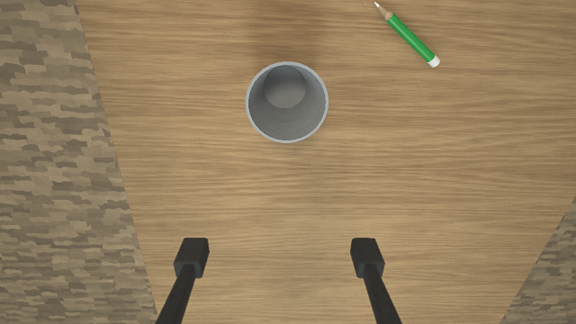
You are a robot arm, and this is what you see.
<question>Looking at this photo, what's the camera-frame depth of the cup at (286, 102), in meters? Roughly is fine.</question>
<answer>~0.37m</answer>
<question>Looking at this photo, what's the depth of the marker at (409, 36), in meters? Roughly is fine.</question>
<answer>~0.34m</answer>
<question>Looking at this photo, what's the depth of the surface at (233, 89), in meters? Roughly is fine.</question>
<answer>~0.37m</answer>
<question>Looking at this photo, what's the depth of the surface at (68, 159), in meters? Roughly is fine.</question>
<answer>~1.19m</answer>
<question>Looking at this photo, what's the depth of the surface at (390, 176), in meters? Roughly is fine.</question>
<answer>~0.44m</answer>
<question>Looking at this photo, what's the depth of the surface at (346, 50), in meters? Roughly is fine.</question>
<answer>~0.35m</answer>
